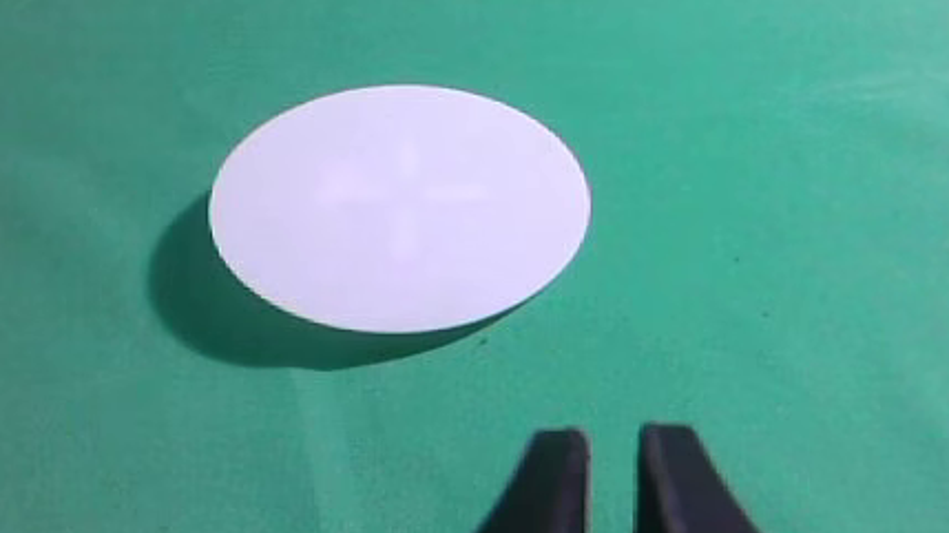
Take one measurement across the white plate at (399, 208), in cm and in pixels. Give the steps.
Actual size: about 12.0 cm
Edges: (209, 208), (591, 208)
Apparent size = 591 - 209 = 382 px
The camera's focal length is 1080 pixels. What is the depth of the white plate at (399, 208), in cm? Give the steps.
Distance from the camera = focal length * actual size / apparent size = 1080 * 12.0 / 382 = 33.9 cm
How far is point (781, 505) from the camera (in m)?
0.262
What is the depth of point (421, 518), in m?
0.265
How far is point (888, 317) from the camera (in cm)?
30.7
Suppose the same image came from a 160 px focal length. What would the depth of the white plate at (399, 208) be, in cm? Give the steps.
Distance from the camera = focal length * actual size / apparent size = 160 * 12.0 / 382 = 5.0 cm
